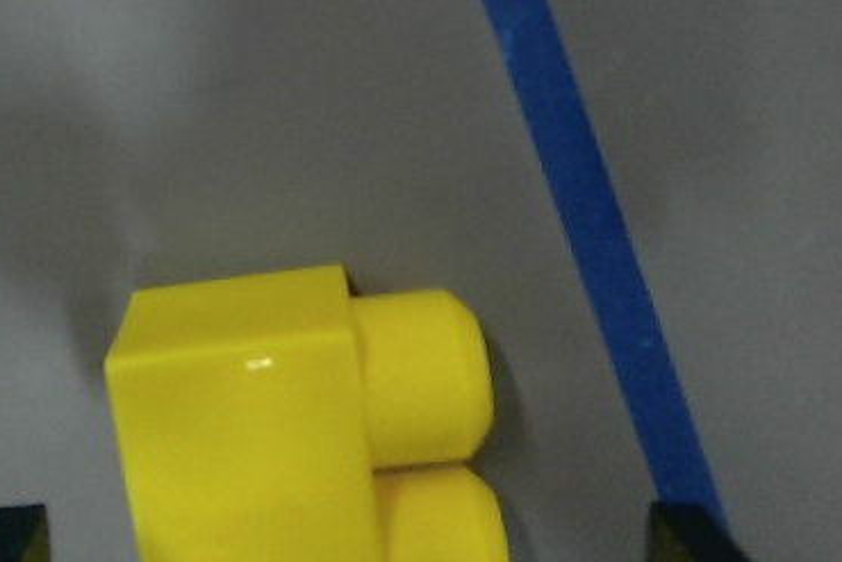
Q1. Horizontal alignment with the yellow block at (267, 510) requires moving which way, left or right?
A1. Left, that's it.

